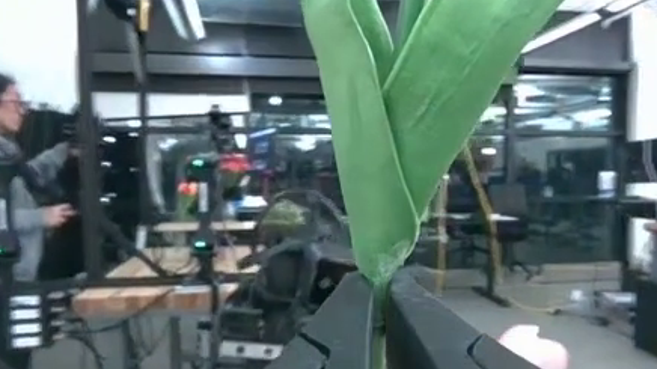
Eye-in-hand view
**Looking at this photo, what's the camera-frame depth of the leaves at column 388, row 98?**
10.6 cm

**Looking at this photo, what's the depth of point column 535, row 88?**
469.8 cm

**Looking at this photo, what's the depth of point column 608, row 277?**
436.8 cm

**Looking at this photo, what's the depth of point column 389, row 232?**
10.4 cm

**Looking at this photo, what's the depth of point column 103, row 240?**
180.7 cm

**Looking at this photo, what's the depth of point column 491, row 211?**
445.2 cm

